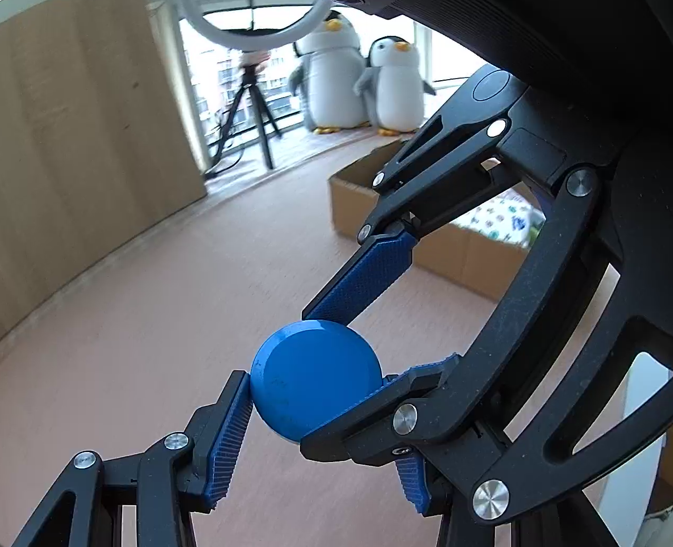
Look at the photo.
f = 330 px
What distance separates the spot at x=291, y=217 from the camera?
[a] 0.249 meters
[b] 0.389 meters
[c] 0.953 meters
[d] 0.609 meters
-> [b] 0.389 meters
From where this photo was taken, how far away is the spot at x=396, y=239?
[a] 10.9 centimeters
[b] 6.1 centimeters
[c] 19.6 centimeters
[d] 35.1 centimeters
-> [a] 10.9 centimeters
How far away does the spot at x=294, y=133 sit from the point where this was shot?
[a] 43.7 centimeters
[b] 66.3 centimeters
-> [b] 66.3 centimeters
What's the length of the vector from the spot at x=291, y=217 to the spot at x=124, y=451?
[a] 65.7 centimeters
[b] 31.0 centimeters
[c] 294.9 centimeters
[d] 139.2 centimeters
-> [b] 31.0 centimeters
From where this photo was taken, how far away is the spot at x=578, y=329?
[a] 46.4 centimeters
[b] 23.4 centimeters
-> [b] 23.4 centimeters
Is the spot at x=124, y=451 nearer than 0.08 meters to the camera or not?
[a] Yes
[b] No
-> [b] No
